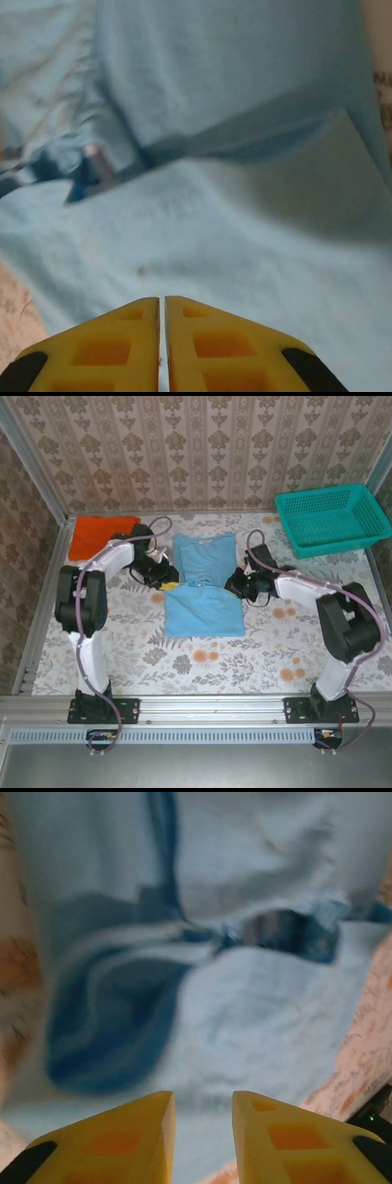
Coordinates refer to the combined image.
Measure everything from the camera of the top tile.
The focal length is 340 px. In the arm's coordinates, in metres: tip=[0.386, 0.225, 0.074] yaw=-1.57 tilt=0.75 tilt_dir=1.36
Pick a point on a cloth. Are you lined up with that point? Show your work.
Cloth: pixel (243, 226)
Where the gripper would land if lowered straight down: (254, 243)
Offset right in the picture ~ -0.004 m
Offset up in the picture ~ 0.007 m
Picture right, in the arm's axes = (cos(yaw), sin(yaw)) = (cos(-1.57), sin(-1.57)) = (0.001, -1.000)
Picture up, in the arm's axes = (-sin(yaw), cos(yaw)) = (1.000, 0.001)
Move = offset right * picture right + offset up * picture up = -0.004 * (0.001, -1.000) + 0.007 * (1.000, 0.001) = (0.007, 0.004) m
Target = tip + move = (0.386, 0.225) + (0.007, 0.004) = (0.393, 0.229) m
Length of the move = sqrt(0.007**2 + 0.004**2) = 0.008 m
Lined up (within 0.02 m)? 0.008 < 0.02, so yes
